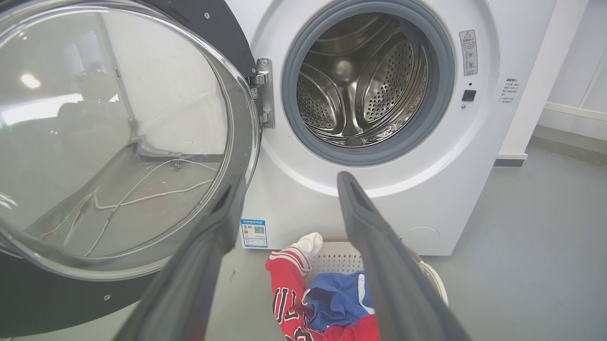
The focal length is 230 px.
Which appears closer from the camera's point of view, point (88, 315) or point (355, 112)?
point (88, 315)

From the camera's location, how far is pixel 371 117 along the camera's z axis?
88.2cm

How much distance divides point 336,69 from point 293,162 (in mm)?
433

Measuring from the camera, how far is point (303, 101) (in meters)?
0.832

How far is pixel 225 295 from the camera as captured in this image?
0.596 meters

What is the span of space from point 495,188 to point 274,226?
989 millimetres

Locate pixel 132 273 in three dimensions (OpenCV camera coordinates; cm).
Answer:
(-18.1, 12.0, 24.6)

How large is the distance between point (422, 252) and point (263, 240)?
45.6 cm

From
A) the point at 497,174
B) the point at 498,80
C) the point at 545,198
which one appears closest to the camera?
the point at 498,80

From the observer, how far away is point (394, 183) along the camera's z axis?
1.851ft

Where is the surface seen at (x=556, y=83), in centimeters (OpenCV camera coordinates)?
(143.3, -45.0, 121.1)

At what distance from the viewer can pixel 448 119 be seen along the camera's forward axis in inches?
19.16

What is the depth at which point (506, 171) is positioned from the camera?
3.625ft

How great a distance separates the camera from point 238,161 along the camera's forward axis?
381 mm

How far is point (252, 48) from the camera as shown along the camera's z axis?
0.436 m

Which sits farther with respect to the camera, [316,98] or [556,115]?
[556,115]

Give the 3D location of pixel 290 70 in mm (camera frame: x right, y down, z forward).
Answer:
(-20, -186, 463)

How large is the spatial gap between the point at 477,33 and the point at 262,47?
0.396 m

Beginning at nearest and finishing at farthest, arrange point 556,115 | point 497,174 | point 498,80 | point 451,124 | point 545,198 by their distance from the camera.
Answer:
1. point 498,80
2. point 451,124
3. point 545,198
4. point 497,174
5. point 556,115

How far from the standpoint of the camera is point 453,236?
620 mm

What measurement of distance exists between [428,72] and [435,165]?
0.208 m

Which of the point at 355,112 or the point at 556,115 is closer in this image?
the point at 355,112

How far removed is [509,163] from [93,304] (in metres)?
1.585
